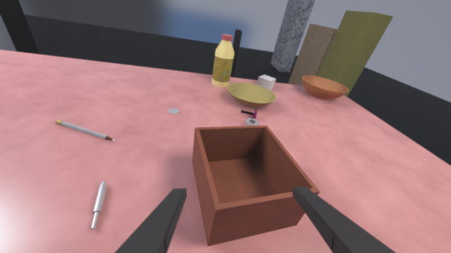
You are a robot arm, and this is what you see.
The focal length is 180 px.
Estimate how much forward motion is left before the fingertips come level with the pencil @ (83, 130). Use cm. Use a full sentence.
The approach depth from the fingertips to the pencil @ (83, 130) is about 19.9 centimetres.

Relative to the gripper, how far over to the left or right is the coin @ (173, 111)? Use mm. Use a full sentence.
Relative to the jaws, the side-to-side position of the coin @ (173, 111) is 115 millimetres left.

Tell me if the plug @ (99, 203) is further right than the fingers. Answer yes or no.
No.

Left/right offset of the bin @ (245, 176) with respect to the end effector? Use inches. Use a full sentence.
The horizontal offset in the image from the tool tip to the bin @ (245, 176) is 1.0 inches right.

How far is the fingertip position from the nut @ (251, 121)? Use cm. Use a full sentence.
Distance from the claw tips to the nut @ (251, 121) is estimated at 30.5 centimetres.

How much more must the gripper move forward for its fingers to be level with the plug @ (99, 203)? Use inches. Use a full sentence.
The fingertips would draw even with the plug @ (99, 203) after a forward move of 3.5 inches.

